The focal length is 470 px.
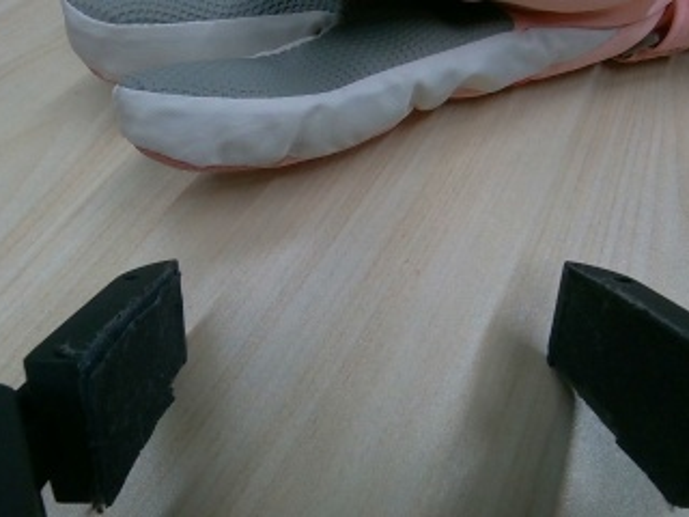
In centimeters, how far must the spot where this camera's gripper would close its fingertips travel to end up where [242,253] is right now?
3.2

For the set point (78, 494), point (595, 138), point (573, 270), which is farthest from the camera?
point (595, 138)

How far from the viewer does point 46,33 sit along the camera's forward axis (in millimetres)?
149

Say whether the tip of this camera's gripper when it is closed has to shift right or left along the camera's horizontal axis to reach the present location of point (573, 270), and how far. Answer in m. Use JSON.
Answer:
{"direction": "right", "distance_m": 0.036}

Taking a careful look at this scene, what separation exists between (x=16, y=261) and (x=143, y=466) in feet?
0.198

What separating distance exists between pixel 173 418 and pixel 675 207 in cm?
13.5

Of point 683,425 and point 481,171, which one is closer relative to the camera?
point 683,425

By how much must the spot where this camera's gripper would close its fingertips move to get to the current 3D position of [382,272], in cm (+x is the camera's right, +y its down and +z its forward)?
(0.4, -0.4, 0.0)

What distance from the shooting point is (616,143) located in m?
0.136

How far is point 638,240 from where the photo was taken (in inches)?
4.75

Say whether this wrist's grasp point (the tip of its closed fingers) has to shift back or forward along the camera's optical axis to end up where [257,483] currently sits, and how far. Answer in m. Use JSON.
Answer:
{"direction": "back", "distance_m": 0.023}

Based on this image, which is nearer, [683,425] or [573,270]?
[683,425]

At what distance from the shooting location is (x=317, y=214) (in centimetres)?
12.1

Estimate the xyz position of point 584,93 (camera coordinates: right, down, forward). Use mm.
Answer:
(73, -50, 145)

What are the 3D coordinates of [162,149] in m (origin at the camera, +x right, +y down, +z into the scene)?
(-0.041, -0.024, 0.103)

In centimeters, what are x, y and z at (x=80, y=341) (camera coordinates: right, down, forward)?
(-3.4, 1.1, 5.9)

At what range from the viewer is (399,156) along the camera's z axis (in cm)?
13.0

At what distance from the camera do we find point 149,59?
0.112 m

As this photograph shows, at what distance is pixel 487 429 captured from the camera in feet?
0.320

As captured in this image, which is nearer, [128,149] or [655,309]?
[655,309]

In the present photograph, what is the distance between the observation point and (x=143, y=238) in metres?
0.115

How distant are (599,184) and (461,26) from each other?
5.6 cm

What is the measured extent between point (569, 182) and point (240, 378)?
0.100 m

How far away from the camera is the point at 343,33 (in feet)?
0.386

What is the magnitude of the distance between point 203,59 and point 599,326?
0.104 m

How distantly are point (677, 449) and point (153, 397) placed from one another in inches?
3.02

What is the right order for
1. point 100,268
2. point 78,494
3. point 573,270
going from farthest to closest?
point 100,268 > point 573,270 > point 78,494
